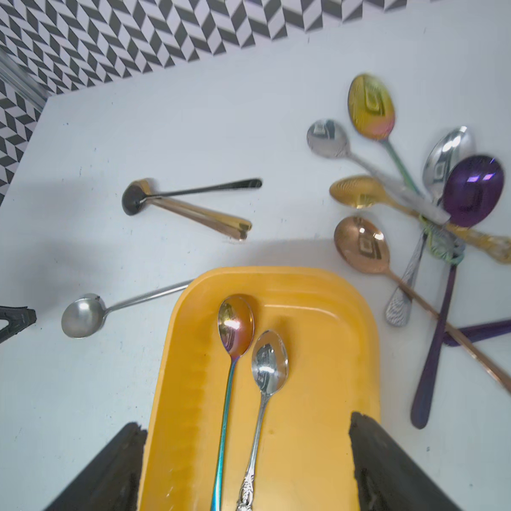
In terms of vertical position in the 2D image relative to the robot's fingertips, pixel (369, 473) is further down.
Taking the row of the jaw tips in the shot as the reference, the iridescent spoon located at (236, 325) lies above it.
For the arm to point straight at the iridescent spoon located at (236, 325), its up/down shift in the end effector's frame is 0.07 m down.
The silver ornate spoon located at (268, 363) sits 0.24 m from the camera.
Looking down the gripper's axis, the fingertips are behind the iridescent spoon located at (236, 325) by 0.14 m.
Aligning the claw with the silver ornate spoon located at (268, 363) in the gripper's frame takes 0.03 m to the right and 0.09 m down.
